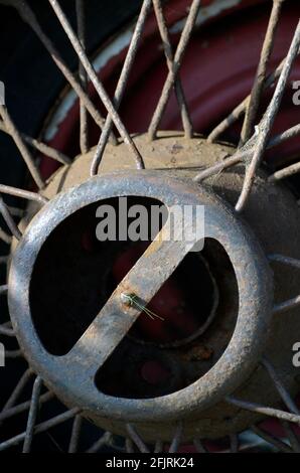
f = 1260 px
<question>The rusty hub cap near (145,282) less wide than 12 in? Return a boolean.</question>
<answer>true</answer>
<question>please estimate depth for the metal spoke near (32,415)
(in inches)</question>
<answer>around 37.3 in</answer>
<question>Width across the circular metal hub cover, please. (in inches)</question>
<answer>around 7.0 in</answer>
